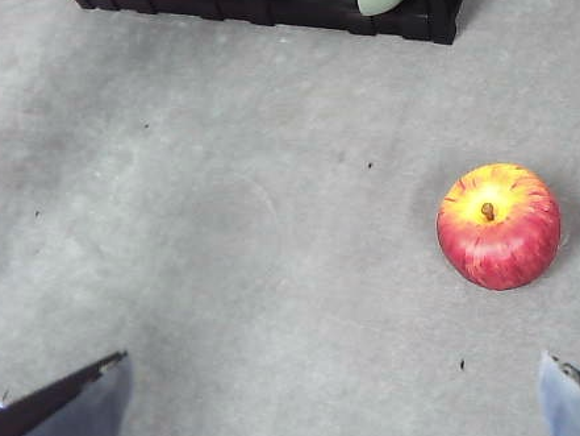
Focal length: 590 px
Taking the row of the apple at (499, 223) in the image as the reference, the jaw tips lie below it.
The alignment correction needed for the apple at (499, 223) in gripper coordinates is 8.4 cm to the right and 3.2 cm down.
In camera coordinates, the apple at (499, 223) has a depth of 33.3 cm.
